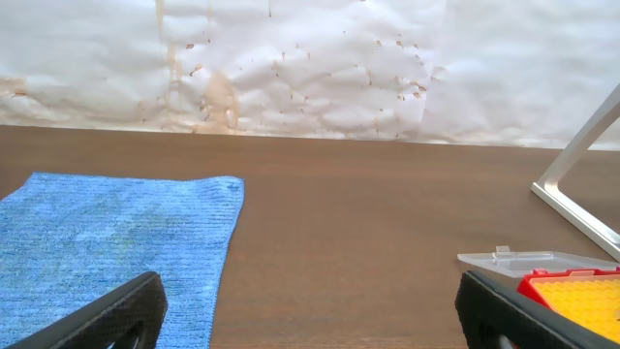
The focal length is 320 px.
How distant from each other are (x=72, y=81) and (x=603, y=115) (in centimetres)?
82.9

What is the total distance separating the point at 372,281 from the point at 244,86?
42.0cm

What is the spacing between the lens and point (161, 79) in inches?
22.52

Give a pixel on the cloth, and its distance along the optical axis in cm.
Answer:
(107,241), 34.3 cm

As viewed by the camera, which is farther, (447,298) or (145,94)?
(145,94)

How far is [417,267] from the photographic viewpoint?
0.343 metres

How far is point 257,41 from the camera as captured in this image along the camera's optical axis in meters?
0.549

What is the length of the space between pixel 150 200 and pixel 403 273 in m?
0.326

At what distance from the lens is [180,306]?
0.280m

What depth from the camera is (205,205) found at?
0.412 metres

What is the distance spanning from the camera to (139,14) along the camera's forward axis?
521mm

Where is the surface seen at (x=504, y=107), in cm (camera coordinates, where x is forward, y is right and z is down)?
(62.1, 40.0, -13.6)

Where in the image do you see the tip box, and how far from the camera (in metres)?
(581, 297), 0.247 metres

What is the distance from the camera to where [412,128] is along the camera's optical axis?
63.0 centimetres

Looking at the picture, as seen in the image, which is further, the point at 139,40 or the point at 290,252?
the point at 139,40

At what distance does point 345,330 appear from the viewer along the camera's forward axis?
27.2 cm

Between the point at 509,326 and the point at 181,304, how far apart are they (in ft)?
0.903

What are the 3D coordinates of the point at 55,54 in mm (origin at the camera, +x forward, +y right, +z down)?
(549, -437, -213)
